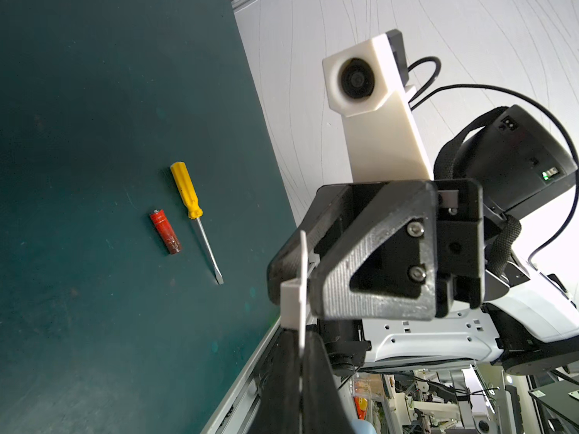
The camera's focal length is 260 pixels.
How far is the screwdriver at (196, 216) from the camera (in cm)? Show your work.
True span ≈ 15.6 cm
Edges: (176, 163), (222, 283)
Span in the image = √((222 − 176)² + (283 − 163)²) = 129 px
Distance = focal length × true span / span in the image = 260 × 15.6 / 129 = 31.4 cm
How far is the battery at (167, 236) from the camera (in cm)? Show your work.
True span ≈ 4.9 cm
Edges: (154, 210), (176, 253)
Span in the image = √((176 − 154)² + (253 − 210)²) = 48 px
Distance = focal length × true span / span in the image = 260 × 4.9 / 48 = 26.5 cm
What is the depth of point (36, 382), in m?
0.164
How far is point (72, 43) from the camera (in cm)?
24.1
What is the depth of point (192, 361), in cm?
27.6
